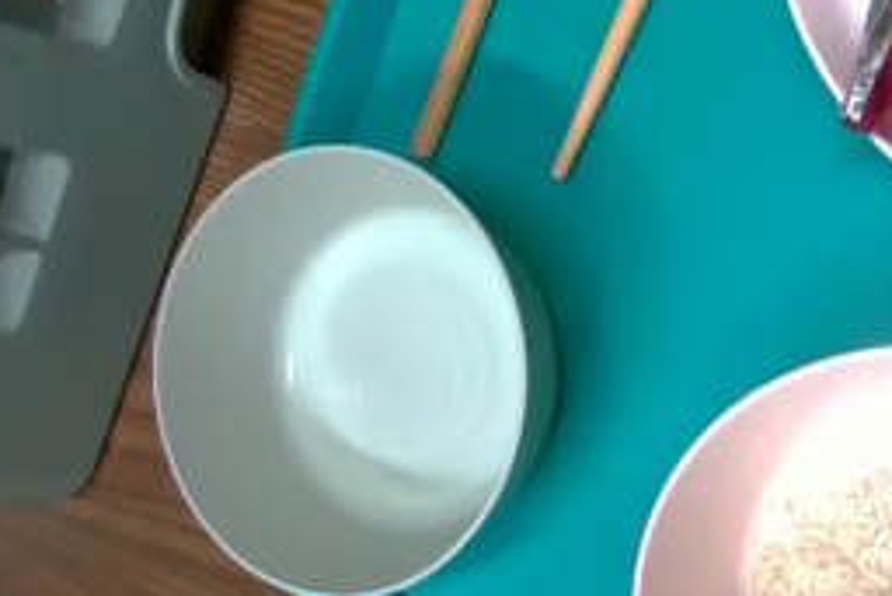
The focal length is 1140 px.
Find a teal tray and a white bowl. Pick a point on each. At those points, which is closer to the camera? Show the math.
Teal tray: pixel (740, 252), depth ~ 28.3 cm
White bowl: pixel (353, 332), depth ~ 34.3 cm
Depths: 28.3 < 34.3
Answer: teal tray
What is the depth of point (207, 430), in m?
0.339
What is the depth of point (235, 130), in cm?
38.4
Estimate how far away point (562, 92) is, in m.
0.312
